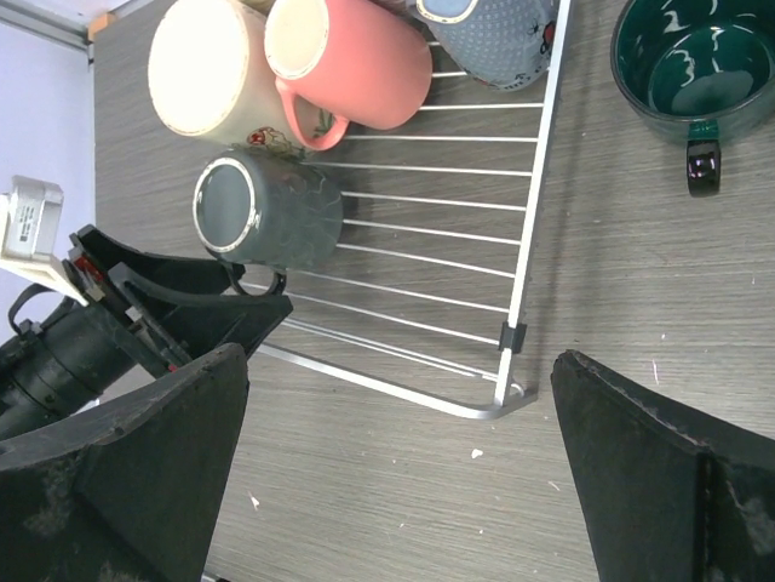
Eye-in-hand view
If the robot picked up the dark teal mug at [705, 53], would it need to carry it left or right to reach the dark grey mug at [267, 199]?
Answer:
left
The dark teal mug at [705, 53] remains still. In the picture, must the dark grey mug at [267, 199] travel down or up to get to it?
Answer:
up
